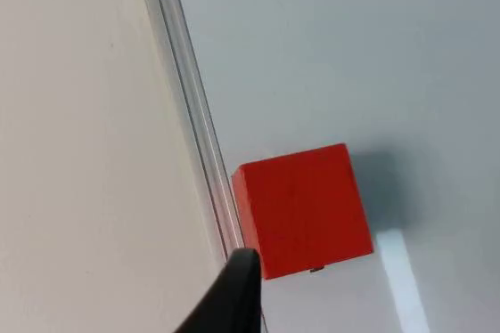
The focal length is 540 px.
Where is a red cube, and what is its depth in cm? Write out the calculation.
Location: (304, 208)
Edges: (289, 154), (315, 269)
Size in pixels = √((315 − 289)² + (269 − 154)²) = 118 px
Actual size ≈ 5.3 cm
Depth = focal length × actual size / size in pixels = 540 × 5.3 / 118 = 24.3 cm
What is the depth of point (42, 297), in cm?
26.9
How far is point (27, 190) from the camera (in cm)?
28.1
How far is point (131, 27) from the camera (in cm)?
31.6
